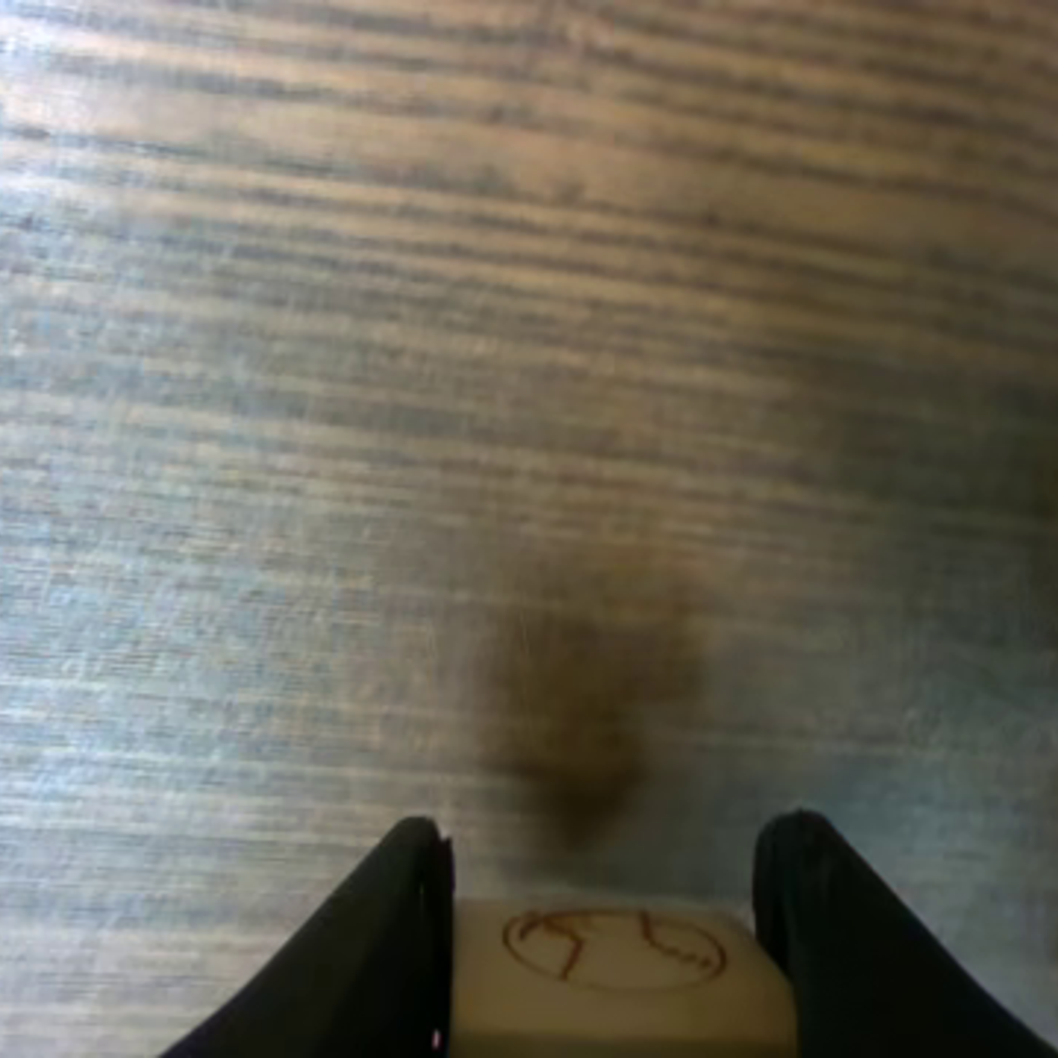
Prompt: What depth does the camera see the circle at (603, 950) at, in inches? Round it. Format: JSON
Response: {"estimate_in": 3}

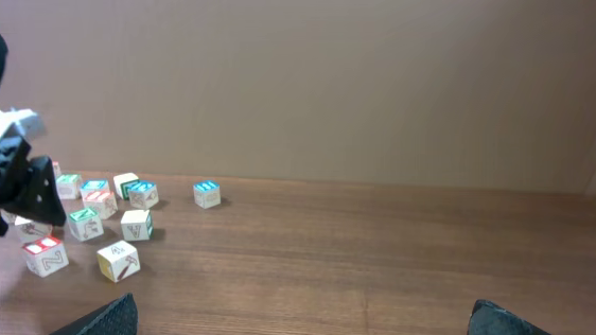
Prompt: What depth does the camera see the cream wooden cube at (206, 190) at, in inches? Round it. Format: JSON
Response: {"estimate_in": 21}

